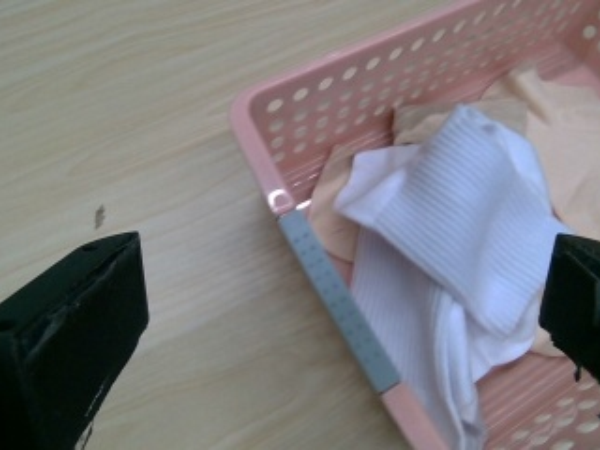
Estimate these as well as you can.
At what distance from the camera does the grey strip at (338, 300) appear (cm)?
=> Approximately 15.8 cm
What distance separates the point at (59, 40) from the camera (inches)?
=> Approximately 12.3 in
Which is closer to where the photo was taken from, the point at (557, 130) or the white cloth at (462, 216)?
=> The white cloth at (462, 216)
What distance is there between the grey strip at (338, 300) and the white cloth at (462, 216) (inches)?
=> Approximately 3.3 in
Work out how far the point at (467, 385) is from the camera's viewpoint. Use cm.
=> Approximately 18.6 cm
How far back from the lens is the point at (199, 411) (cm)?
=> Approximately 22.0 cm
